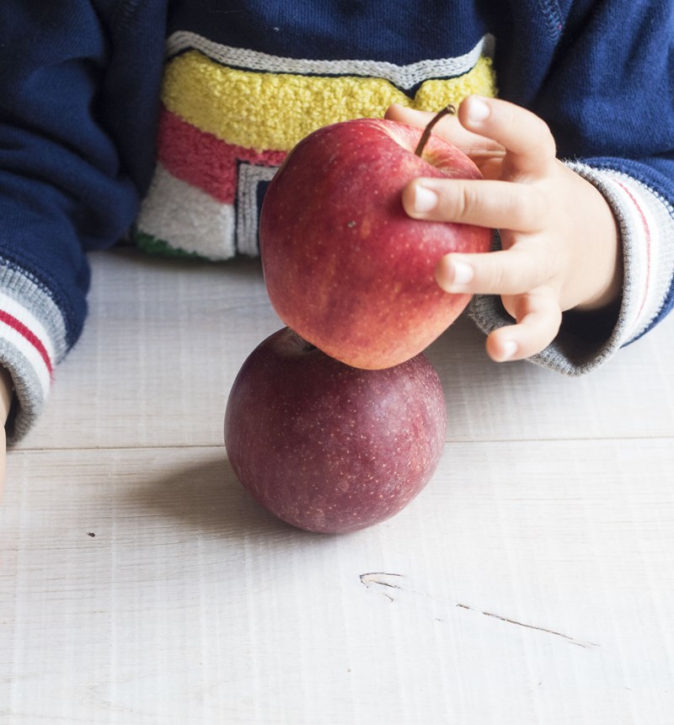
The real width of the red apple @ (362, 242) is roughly 72 millimetres.
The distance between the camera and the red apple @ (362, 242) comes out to 414 millimetres.
